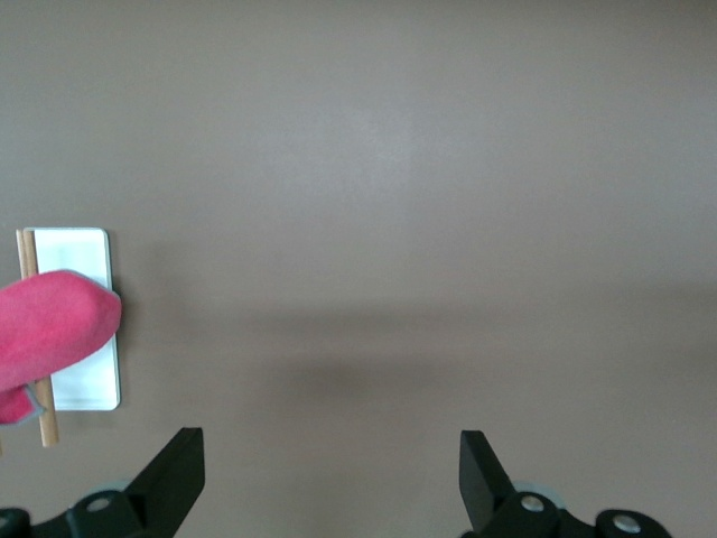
Depth reading at the spot at (431, 489)?
Answer: About 60.0 centimeters.
Is the camera more than 35 centimeters away from the spot at (555, 158)? (Y/N)
Answer: Y.
From this vantage point, how far off is the spot at (130, 246)?
Answer: About 55.2 centimeters.
